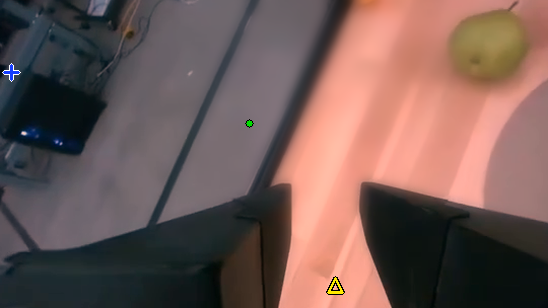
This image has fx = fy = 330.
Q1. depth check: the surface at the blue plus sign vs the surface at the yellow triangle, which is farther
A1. My answer is the surface at the blue plus sign.

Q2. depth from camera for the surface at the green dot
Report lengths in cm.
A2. About 160.7 cm.

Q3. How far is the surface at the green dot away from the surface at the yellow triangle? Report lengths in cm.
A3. I'd say 124.7 cm.

